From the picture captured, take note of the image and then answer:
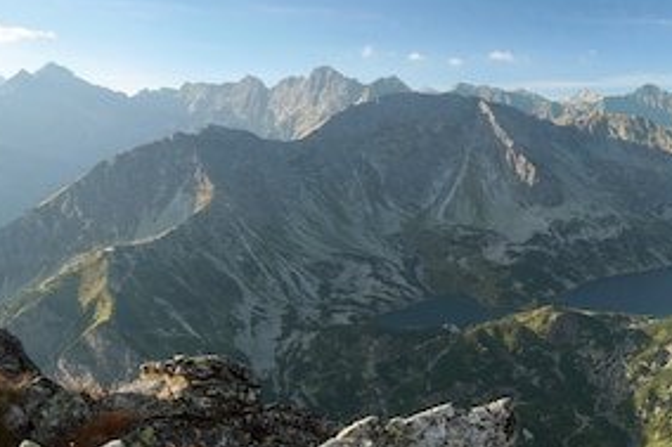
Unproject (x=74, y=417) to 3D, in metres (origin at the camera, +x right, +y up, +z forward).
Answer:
(-8.09, -6.16, 23.80)

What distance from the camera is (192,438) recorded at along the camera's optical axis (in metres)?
24.5

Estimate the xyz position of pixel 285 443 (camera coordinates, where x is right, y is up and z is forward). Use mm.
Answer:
(-1654, -7862, 25845)

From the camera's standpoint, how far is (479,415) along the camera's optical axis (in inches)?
708

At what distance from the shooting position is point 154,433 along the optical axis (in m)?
23.8

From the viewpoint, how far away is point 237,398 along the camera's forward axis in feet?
95.0

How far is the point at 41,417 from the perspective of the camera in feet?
75.4

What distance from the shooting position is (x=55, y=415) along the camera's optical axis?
76.6 feet

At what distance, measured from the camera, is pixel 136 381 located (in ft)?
104

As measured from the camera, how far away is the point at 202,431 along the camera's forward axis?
25225 millimetres

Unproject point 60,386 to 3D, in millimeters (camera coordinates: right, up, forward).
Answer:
(-8943, -5430, 24957)

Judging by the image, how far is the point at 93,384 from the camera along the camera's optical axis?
28401 mm

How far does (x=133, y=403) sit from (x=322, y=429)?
7.13 metres
